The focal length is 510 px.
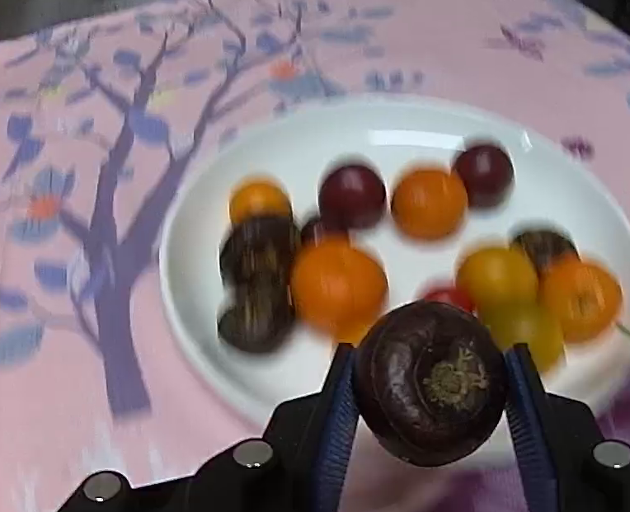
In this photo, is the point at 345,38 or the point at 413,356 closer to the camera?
the point at 413,356

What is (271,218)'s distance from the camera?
9.51 inches

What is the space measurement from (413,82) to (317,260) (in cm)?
26.0

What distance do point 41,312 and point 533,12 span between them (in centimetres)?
61.2

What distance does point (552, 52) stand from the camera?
468 mm

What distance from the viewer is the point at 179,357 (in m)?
0.241

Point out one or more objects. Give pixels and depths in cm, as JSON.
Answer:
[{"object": "dark purple round fruit", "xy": [430, 393], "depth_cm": 10.0}, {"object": "white plate", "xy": [208, 335], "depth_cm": 22.4}]

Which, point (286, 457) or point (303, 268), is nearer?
point (286, 457)

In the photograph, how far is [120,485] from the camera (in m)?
0.076

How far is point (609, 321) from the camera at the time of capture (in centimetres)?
20.9

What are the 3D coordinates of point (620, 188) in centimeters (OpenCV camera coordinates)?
(21.7, -4.8, 31.5)

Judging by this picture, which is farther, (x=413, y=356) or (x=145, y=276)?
(x=145, y=276)

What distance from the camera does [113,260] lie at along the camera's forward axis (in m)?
0.288

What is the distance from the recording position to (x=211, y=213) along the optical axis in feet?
0.930

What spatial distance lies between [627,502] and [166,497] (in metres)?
0.075

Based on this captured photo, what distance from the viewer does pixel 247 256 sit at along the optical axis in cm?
23.6

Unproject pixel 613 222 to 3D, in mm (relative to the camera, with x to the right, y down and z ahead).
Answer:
(172, -19, 258)

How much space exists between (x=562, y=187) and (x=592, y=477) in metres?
0.265
